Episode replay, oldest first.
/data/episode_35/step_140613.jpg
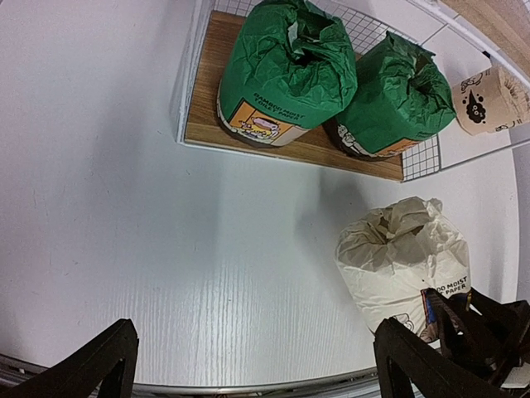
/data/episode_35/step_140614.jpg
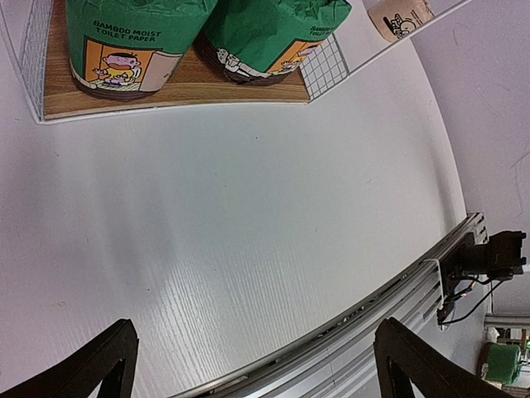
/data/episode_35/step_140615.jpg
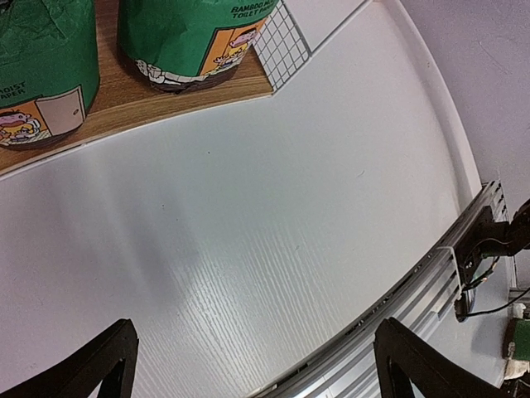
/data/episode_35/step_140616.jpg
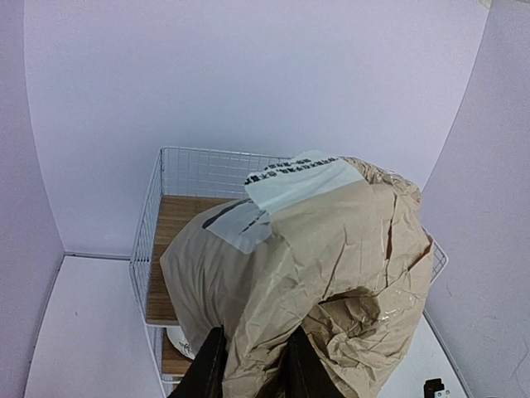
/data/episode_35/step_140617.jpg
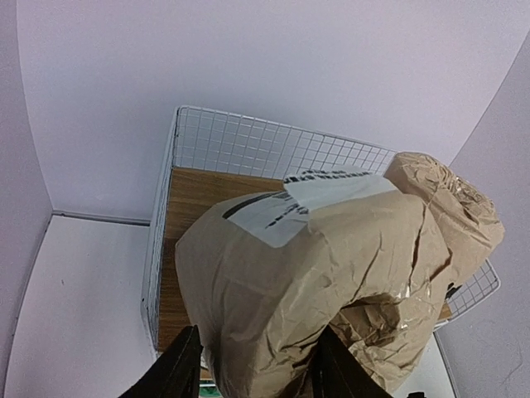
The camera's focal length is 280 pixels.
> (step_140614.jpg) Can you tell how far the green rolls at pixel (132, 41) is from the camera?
14.6 centimeters
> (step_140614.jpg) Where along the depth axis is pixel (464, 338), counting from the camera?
48.0 centimeters
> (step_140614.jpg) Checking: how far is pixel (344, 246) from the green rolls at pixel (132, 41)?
30.5 centimeters
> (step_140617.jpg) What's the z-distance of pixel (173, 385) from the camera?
6.2 centimeters
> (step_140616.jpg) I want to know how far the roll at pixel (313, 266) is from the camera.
7.9 centimeters
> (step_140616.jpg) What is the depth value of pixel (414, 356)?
61.9 centimeters
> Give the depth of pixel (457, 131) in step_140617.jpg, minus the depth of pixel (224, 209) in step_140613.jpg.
37.0 centimeters
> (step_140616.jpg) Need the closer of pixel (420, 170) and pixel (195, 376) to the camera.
pixel (195, 376)
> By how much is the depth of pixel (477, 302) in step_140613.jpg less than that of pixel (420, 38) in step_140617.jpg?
30.1 centimeters
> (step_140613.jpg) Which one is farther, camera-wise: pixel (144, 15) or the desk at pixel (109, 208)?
pixel (144, 15)
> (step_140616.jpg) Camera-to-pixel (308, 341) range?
8.0 centimeters
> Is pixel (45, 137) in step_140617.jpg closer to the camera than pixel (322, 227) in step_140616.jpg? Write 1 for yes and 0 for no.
0
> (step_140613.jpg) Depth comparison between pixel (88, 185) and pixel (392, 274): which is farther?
pixel (88, 185)
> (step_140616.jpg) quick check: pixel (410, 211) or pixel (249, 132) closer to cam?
pixel (410, 211)
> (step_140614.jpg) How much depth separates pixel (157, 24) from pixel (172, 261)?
9.3 centimeters
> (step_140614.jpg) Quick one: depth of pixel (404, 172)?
42.7 centimeters
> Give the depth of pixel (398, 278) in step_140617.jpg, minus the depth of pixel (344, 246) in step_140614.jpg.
-25.0 centimeters
